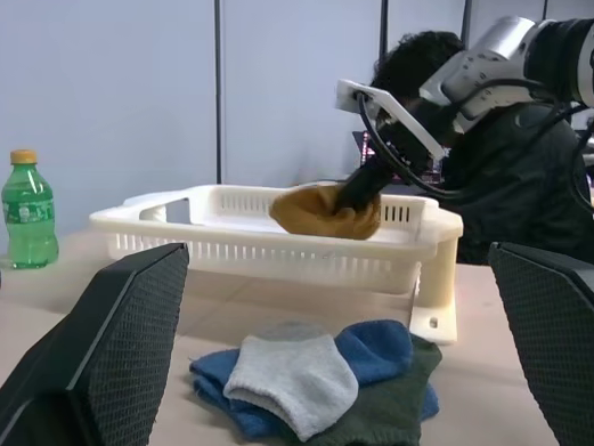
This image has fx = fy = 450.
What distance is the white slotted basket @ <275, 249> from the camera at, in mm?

about 412 millimetres

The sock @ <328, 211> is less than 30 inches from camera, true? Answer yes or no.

yes

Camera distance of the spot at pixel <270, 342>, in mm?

about 373 millimetres

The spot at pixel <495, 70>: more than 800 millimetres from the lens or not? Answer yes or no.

no

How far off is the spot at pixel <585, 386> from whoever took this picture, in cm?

about 6.7 centimetres

